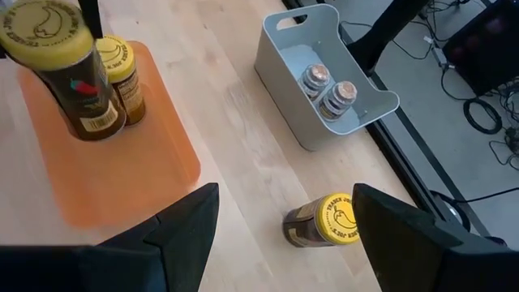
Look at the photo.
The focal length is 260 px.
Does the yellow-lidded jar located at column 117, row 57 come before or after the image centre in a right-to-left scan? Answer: after
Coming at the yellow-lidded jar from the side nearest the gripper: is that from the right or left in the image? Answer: right
